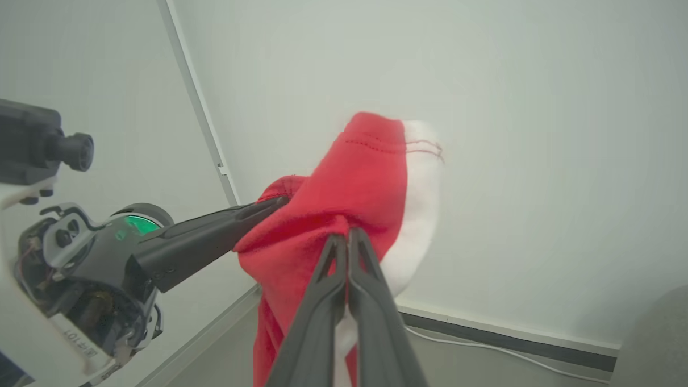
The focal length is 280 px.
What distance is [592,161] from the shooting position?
44.6cm

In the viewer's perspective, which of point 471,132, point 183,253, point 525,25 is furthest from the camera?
point 471,132

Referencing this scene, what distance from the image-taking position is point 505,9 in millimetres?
435

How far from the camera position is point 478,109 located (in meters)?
0.503

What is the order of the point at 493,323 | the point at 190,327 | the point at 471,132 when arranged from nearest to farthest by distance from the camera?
the point at 471,132, the point at 493,323, the point at 190,327

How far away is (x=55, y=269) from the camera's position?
14.3 centimetres

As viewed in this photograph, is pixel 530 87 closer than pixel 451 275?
Yes

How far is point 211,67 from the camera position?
778 mm

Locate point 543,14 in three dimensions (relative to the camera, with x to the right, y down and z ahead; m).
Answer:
(0.289, -0.260, 0.413)

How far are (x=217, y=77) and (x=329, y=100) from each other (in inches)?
14.09

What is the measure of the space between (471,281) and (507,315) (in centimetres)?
11.1

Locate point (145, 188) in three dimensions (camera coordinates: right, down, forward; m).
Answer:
(-0.507, -0.012, 0.707)

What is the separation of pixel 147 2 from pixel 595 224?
110.4cm

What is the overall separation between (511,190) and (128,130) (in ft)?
2.831

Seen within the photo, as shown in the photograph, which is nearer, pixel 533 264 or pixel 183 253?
pixel 183 253

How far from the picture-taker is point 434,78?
20.49 inches

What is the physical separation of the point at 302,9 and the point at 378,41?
181 mm

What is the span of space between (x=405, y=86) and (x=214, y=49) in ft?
1.719

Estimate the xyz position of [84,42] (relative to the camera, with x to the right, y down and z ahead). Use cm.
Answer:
(-56.9, -33.1, 60.8)

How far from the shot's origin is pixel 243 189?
0.907 meters

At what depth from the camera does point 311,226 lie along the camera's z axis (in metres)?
0.125

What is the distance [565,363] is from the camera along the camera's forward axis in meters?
0.575

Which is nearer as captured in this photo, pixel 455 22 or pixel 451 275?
pixel 455 22
